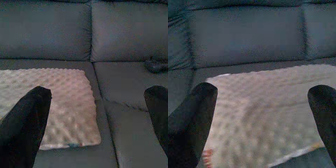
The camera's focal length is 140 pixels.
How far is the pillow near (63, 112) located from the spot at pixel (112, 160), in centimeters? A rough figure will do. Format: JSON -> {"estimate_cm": 14}
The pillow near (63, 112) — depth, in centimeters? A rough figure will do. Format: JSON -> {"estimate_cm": 29}
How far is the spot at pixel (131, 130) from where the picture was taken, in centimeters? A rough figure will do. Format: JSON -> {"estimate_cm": 34}
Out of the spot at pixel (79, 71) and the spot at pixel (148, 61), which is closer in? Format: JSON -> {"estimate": "spot at pixel (79, 71)"}
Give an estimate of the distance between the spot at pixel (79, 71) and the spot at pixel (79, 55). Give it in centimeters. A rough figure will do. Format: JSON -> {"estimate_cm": 22}
